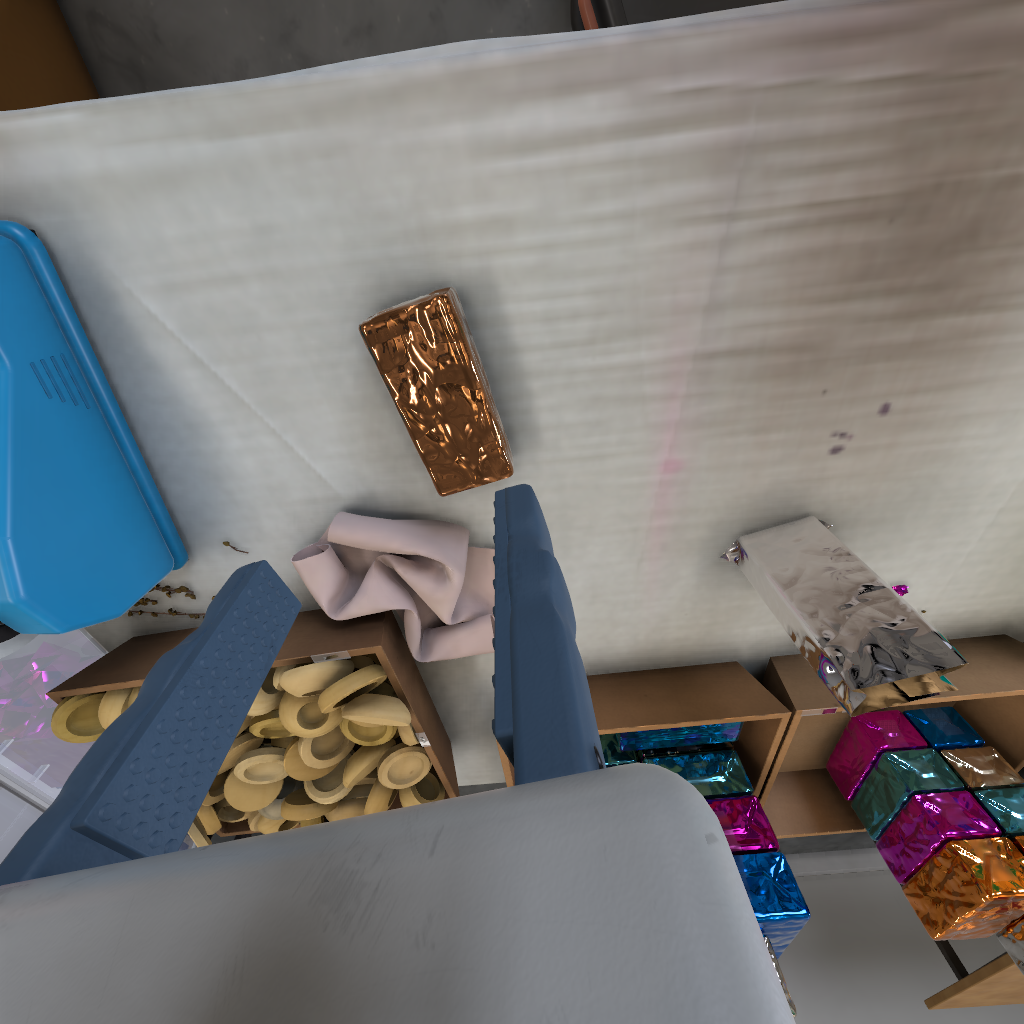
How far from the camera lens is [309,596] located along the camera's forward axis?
35.8 cm

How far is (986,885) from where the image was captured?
1.128 feet

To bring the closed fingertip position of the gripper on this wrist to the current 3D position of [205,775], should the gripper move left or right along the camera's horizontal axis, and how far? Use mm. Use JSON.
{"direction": "left", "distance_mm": 69}

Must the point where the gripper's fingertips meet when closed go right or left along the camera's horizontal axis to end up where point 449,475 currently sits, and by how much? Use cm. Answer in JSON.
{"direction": "left", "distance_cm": 3.5}

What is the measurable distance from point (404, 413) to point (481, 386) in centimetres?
4.5

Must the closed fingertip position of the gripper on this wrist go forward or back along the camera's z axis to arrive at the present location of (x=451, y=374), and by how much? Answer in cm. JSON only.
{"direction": "forward", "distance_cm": 9.7}

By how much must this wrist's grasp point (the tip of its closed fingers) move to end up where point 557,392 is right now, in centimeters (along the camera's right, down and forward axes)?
(3.0, -7.6, 13.6)

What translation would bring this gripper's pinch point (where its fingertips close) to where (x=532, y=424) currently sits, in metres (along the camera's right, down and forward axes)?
(0.016, -0.058, 0.147)

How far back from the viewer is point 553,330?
253 millimetres

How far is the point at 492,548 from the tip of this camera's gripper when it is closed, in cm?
20.2

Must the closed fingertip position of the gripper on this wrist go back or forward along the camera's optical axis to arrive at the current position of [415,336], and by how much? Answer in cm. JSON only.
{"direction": "forward", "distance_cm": 8.5}

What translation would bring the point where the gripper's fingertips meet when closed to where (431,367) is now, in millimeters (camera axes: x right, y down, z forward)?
(-39, -77, 94)

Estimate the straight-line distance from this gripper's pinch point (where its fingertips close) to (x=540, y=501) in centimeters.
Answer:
18.1

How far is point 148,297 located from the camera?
0.24 m

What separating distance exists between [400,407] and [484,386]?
47 mm

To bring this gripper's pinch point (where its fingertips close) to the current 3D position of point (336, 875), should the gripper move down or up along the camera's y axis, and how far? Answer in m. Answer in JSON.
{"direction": "down", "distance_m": 0.037}

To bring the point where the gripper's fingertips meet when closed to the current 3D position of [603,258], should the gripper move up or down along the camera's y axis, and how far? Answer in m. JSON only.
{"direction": "up", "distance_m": 0.136}

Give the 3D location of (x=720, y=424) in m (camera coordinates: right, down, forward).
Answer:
(0.135, -0.057, 0.288)

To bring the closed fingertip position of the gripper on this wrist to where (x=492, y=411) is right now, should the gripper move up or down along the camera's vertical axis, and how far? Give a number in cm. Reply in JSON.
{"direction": "up", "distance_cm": 5.9}

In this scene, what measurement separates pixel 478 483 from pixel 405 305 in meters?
0.10
